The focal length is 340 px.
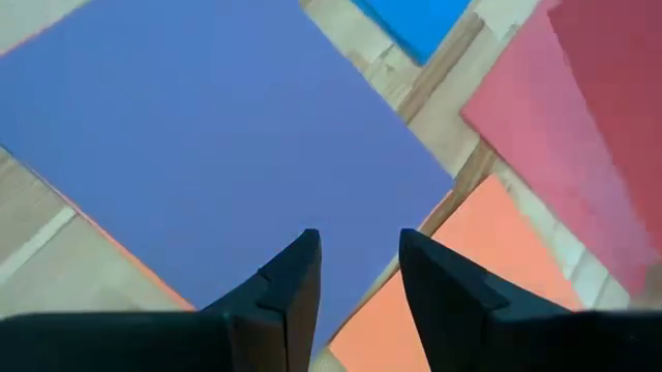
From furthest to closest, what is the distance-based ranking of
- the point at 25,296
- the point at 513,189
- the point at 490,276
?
the point at 513,189 > the point at 25,296 > the point at 490,276

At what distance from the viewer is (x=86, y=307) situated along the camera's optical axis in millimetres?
228

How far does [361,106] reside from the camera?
304 mm

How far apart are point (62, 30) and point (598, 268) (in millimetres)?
554

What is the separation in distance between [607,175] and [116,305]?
51.5cm

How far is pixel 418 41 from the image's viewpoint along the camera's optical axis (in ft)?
1.075

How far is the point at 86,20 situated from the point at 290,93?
15.6 centimetres

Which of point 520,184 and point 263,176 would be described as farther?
point 520,184

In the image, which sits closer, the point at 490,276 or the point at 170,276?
the point at 490,276

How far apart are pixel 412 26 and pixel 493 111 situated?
0.122m

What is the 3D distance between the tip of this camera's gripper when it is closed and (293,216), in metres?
0.173

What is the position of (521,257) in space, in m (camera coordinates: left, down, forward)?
(-0.195, 0.071, 0.346)

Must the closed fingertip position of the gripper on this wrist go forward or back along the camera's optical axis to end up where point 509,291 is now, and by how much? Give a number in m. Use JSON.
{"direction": "back", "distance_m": 0.044}

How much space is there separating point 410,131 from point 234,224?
7.09 inches

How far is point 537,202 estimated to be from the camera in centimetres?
35.8

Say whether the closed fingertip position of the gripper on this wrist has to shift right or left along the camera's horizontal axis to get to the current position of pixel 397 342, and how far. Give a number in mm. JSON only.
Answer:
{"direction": "right", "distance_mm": 47}

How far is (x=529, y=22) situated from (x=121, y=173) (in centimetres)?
43.7

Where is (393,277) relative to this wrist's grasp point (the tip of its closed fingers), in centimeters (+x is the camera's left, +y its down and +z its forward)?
(-4.4, 6.0, 19.0)

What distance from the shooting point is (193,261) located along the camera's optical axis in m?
0.251

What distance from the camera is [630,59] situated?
0.421 m

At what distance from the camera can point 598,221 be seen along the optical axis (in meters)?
0.383

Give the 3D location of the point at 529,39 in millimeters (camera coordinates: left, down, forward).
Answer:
(-220, -169, 373)

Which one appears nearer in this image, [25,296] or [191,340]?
[191,340]

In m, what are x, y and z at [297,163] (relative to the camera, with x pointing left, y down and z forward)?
(0.030, -0.022, 0.282)

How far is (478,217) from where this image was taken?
1.092ft

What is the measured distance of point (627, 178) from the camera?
1.326ft

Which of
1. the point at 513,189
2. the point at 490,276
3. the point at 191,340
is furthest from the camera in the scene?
the point at 513,189
